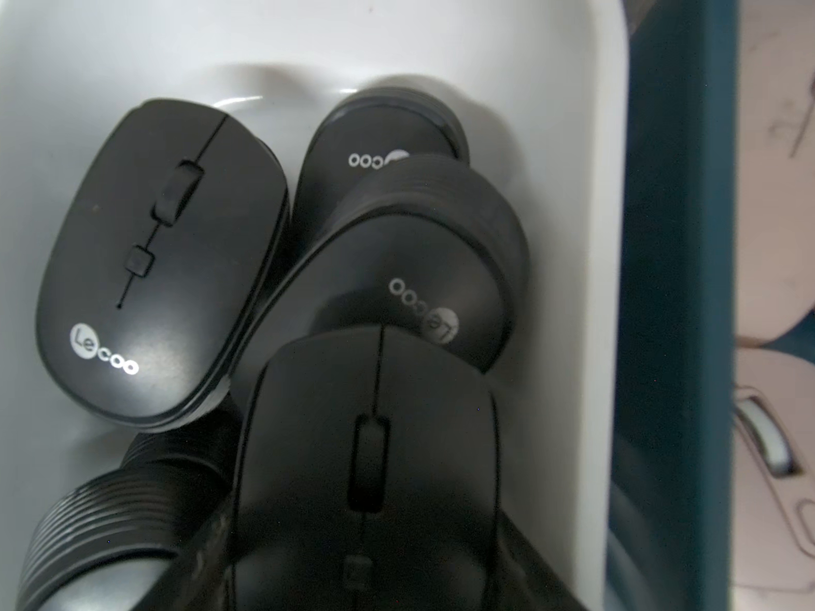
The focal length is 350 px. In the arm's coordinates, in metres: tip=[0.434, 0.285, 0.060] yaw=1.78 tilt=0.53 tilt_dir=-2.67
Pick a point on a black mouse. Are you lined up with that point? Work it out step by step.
Black mouse: at (368, 469)
Going straight down, the gripper lands at: (364, 510)
Error right in the picture ≈ 0.006 m
Error up in the picture ≈ 0.021 m
Picture right, in the arm's axes = (cos(yaw), sin(yaw)) = (cos(1.78), sin(1.78)) = (-0.208, 0.978)
Picture up, in the arm's axes = (-sin(yaw), cos(yaw)) = (-0.978, -0.208)
Move = error right · picture right + error up · picture up = 0.006 · (-0.208, 0.978) + 0.021 · (-0.978, -0.208) = (-0.022, 0.001) m
Target = tip + move = (0.434, 0.285) + (-0.022, 0.001) = (0.412, 0.286) m
Distance to move = √((-0.022)² + 0.001²) = 0.022 m
Lined up (within 0.02 m)? 0.022 ≥ 0.02, so no
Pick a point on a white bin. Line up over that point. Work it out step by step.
White bin: at (523, 63)
Going straight down, the gripper lands at: (364, 510)
Error right in the picture ≈ 0.040 m
Error up in the picture ≈ 0.108 m
Picture right, in the arm's axes = (cos(yaw), sin(yaw)) = (cos(1.78), sin(1.78)) = (-0.208, 0.978)
Picture up, in the arm's axes = (-sin(yaw), cos(yaw)) = (-0.978, -0.208)
Move = error right · picture right + error up · picture up = 0.040 · (-0.208, 0.978) + 0.108 · (-0.978, -0.208) = (-0.114, 0.017) m
Target = tip + move = (0.434, 0.285) + (-0.114, 0.017) = (0.320, 0.302) m
Distance to move = √((-0.114)² + 0.017²) = 0.115 m
Lined up before moving (within 0.02 m)? 0.115 ≥ 0.02, so no
